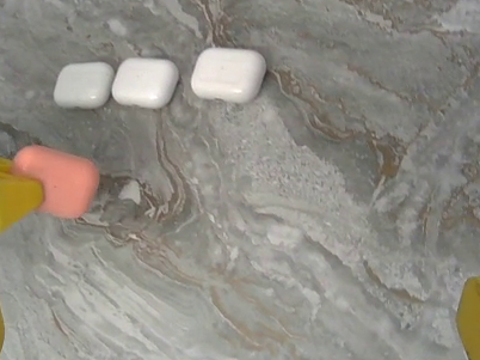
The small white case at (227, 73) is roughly 0.059 m across.
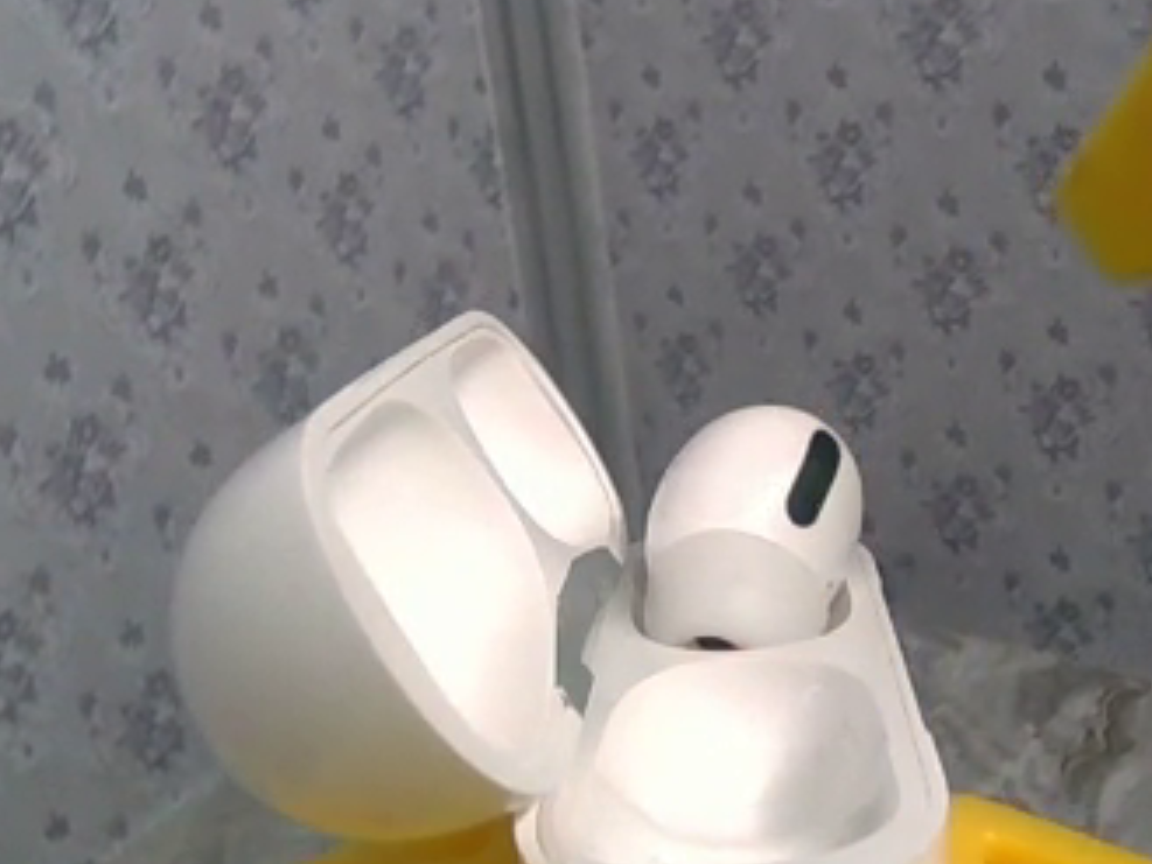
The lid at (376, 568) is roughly 0.022 m across.
